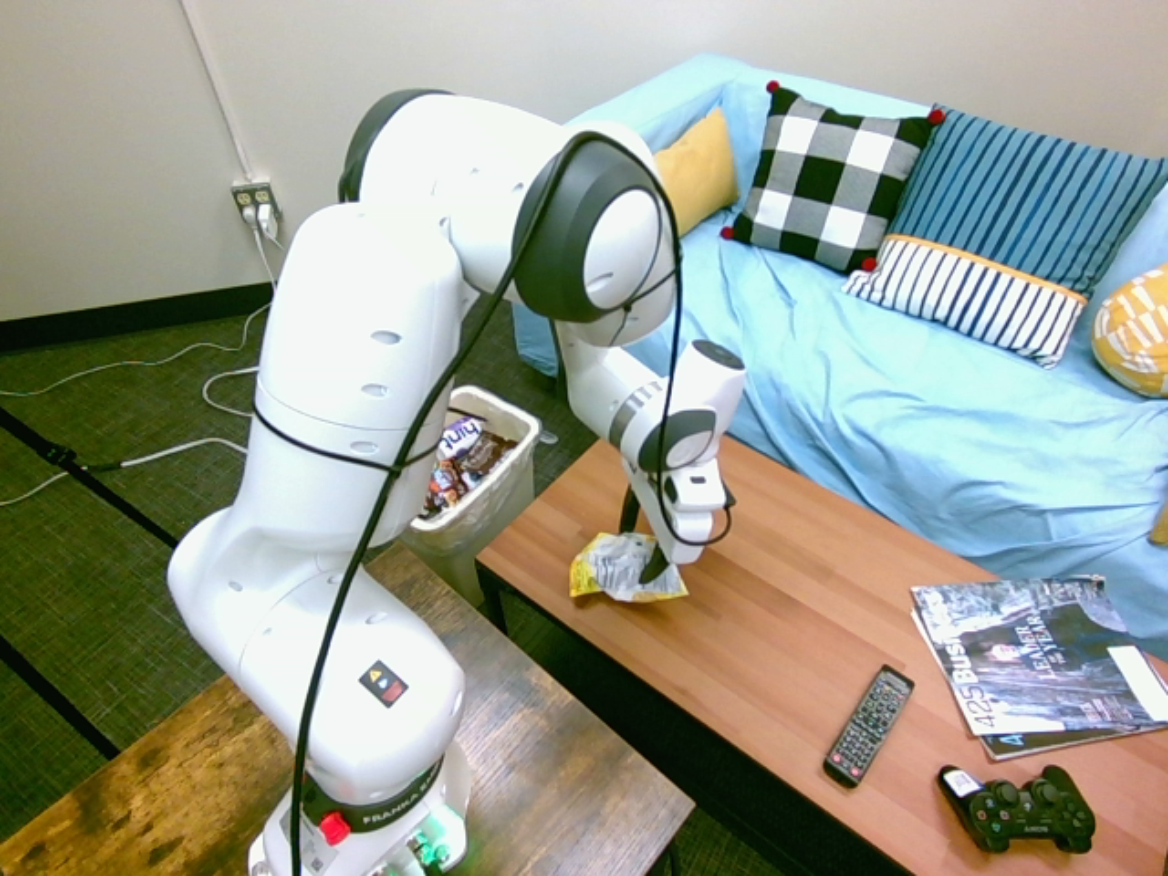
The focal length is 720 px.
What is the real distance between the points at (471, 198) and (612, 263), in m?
0.091
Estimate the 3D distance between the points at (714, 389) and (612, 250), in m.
0.427
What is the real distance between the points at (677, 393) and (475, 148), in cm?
41.6
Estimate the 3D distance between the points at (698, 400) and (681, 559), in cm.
21.4
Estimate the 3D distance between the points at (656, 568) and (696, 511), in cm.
13.0
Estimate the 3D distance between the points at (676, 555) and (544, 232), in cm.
56.8
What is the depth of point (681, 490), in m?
0.853
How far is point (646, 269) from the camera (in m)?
0.426
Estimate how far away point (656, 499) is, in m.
0.933
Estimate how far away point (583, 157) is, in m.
0.396
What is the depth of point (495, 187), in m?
0.405
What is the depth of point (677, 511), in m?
0.861
